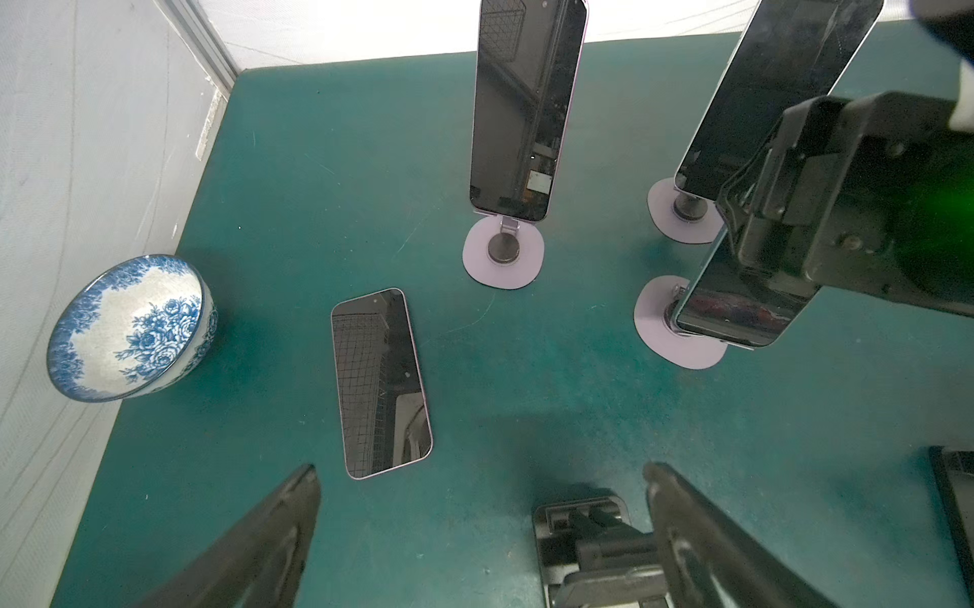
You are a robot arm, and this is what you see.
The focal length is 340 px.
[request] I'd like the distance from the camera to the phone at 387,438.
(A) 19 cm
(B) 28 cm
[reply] B
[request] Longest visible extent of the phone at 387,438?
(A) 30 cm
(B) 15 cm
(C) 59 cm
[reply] B
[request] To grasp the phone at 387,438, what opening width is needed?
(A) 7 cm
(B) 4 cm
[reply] A
